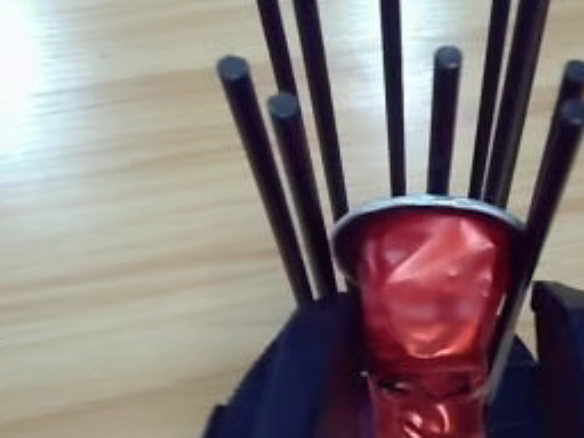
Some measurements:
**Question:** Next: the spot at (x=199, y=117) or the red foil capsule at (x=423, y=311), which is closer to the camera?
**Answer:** The red foil capsule at (x=423, y=311) is closest.

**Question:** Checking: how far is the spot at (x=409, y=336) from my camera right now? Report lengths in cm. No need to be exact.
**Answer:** Close to 10 centimeters.

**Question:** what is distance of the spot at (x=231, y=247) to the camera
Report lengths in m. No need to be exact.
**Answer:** It's 0.31 meters away.

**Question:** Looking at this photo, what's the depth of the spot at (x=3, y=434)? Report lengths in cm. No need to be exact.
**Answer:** It's 28 centimeters away.

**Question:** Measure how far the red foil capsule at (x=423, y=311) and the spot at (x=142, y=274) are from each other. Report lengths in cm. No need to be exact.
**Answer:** Looks like 23 centimeters.

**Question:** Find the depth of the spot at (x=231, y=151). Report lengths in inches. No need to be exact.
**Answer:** Approximately 13 inches.

